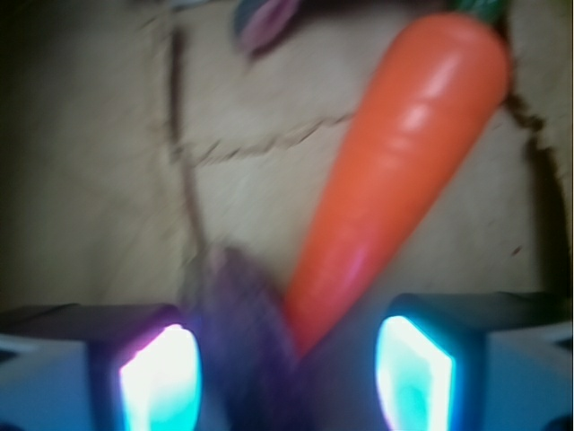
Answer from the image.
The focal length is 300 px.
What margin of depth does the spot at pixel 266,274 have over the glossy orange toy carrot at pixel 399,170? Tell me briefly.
About 2.0 cm further away.
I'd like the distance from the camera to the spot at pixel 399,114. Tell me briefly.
Somewhere near 6.2 cm.
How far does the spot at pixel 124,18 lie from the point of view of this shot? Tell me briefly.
It's about 8.1 cm away.
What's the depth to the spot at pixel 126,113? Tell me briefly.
Estimated at 8.3 cm.
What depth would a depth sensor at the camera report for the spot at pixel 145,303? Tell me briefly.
Maybe 8.3 cm.
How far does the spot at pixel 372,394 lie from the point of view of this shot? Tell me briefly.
I'd say 8.4 cm.
